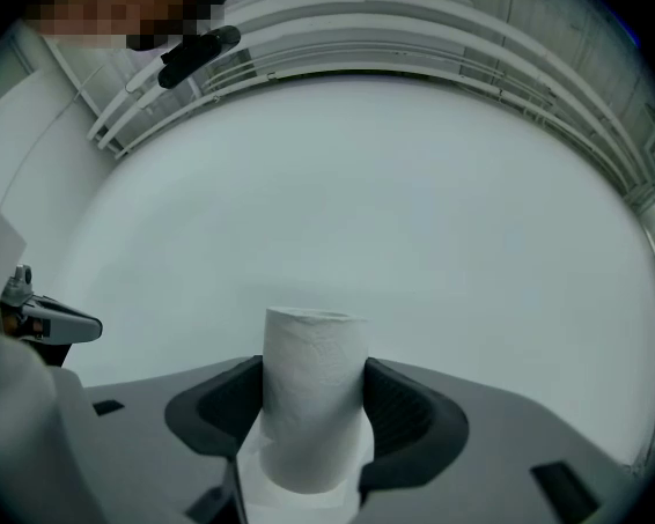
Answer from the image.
Prompt: What is the depth value of the point at (340, 355)? Use m. Number only.
Response: 0.078

Prompt: What is the depth value of the point at (410, 342)? Use m. Number only.
Response: 0.180

Prompt: What is the depth value of the point at (272, 358)? Use m. Number only.
Response: 0.080

Prompt: What is the depth value of the point at (399, 340)? Use m. Number only.
Response: 0.183

Prompt: What is the depth value of the point at (167, 186)? Use m. Number only.
Response: 0.388

Prompt: What is the depth value of the point at (477, 282)? Use m. Number only.
Response: 0.202

